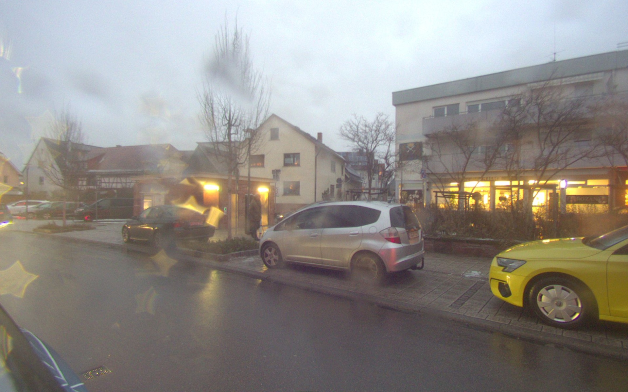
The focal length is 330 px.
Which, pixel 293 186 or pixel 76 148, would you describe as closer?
pixel 76 148

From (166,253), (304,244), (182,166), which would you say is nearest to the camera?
(304,244)

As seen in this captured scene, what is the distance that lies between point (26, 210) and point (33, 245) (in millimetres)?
19833

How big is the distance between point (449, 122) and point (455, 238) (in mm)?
16732

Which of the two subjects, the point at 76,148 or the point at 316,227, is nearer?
the point at 316,227

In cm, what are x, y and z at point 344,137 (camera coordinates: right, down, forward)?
(132, -208, 1216)

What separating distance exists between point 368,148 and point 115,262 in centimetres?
939

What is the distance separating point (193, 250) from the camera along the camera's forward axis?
9393mm

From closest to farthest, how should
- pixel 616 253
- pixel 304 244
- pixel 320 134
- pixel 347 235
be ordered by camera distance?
1. pixel 616 253
2. pixel 347 235
3. pixel 304 244
4. pixel 320 134

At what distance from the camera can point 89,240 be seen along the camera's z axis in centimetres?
1407

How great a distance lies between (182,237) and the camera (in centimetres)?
1042

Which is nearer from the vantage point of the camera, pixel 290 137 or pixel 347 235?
pixel 347 235

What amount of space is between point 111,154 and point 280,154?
3809 cm

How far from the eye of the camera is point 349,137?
1134 centimetres

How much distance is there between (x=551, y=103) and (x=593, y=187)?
607 inches

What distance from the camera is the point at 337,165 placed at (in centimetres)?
3885

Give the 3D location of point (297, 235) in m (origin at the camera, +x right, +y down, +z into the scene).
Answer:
(-0.25, 0.82, 6.91)

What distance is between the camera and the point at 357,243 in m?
6.03

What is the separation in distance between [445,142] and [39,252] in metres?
24.4

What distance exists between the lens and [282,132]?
31713 millimetres

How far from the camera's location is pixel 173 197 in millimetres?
18041

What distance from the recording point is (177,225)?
34.0ft

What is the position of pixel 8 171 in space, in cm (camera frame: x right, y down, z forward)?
(-5286, -403, 5739)
